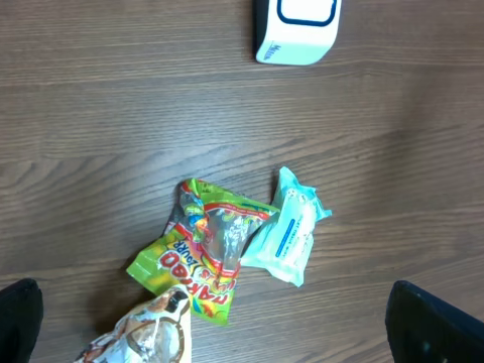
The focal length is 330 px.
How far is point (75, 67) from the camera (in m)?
0.390
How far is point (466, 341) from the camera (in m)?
0.065
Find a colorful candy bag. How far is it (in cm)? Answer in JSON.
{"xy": [192, 258], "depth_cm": 36.8}
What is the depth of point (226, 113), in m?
0.424
